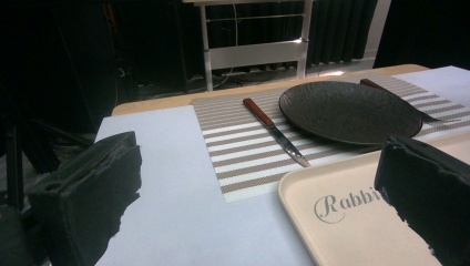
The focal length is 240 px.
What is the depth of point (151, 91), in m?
2.019
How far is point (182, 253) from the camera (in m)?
0.211
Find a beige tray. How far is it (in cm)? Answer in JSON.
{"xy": [355, 222], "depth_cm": 22.8}
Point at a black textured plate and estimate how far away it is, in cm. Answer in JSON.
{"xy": [349, 111], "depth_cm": 39.6}
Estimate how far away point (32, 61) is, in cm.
116.5
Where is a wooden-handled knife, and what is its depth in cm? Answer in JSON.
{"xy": [274, 132], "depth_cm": 35.8}
